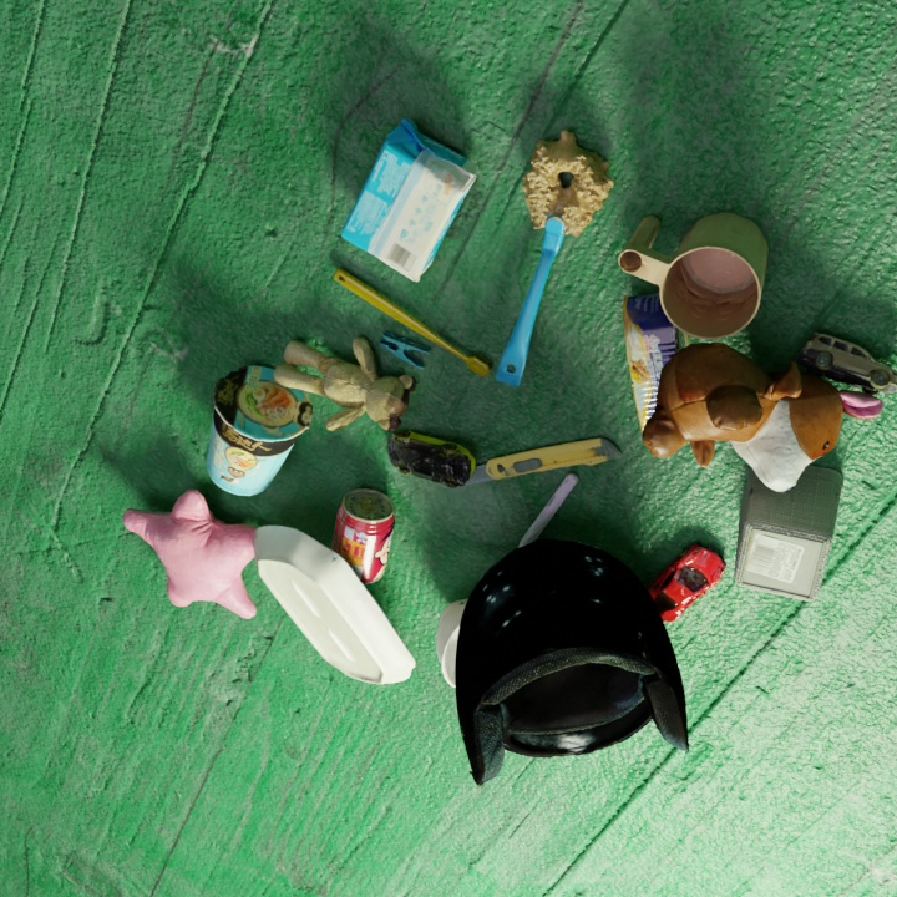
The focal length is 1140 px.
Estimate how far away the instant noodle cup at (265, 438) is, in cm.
127.5
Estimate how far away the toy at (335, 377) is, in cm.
122.5
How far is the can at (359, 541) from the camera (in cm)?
130.8
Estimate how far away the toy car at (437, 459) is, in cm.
124.4
